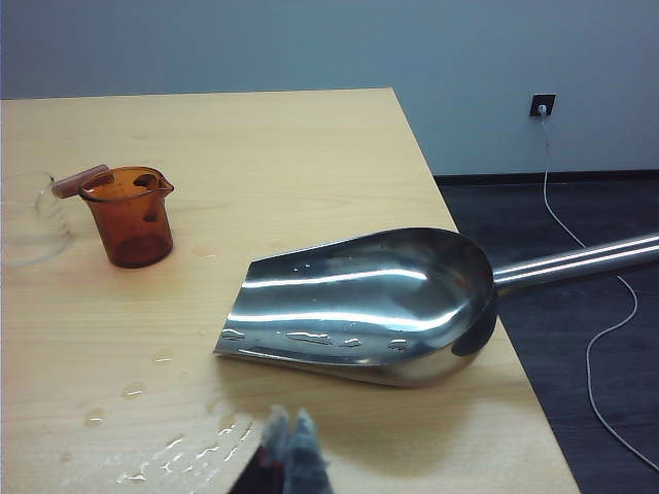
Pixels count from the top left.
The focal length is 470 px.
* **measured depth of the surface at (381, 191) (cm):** 46.1
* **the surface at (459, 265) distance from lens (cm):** 27.9
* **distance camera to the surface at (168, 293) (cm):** 33.5
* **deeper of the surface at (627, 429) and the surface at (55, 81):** surface at (55, 81)
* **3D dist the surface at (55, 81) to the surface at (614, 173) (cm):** 229.6
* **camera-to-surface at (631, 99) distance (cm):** 191.4
